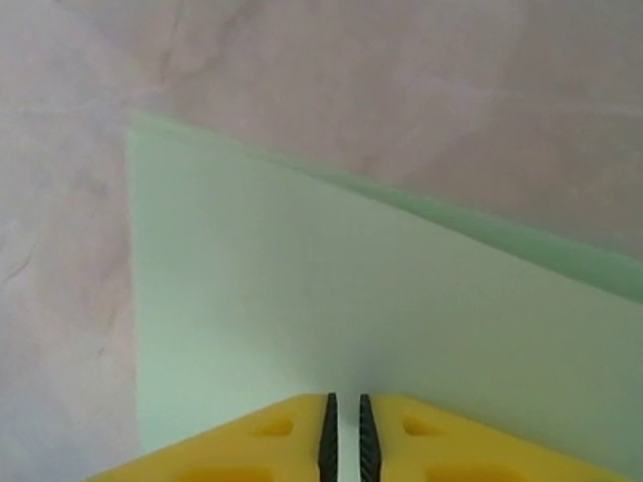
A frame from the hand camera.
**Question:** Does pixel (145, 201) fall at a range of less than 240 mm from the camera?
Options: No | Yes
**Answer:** Yes

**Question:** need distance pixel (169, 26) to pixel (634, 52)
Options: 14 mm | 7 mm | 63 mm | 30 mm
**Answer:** 63 mm

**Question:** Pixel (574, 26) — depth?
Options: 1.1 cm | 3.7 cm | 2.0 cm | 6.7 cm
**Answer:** 6.7 cm

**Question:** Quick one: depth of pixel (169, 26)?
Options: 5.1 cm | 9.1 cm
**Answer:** 9.1 cm

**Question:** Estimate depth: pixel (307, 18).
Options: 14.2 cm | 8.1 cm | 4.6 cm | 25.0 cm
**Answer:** 8.1 cm

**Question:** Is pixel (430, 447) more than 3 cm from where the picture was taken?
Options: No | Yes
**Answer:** Yes

